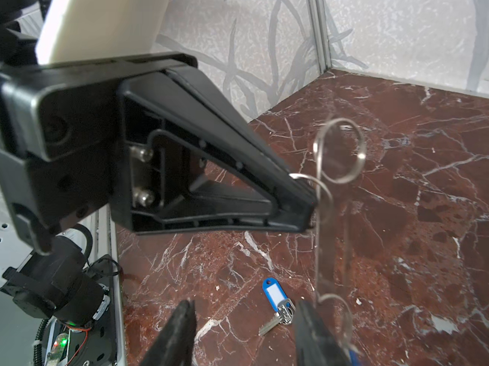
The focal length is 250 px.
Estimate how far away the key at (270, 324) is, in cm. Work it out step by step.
True span: about 3.1 cm
Opposite edges: (260, 335), (279, 316)
Span in the image = sqrt((279 - 260)^2 + (335 - 316)^2) = 27 px
Distance from the camera = focal length * true span / span in the image = 250 * 3.1 / 27 = 28.7 cm
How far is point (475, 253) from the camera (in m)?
0.289
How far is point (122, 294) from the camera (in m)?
0.432
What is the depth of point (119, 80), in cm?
9.0
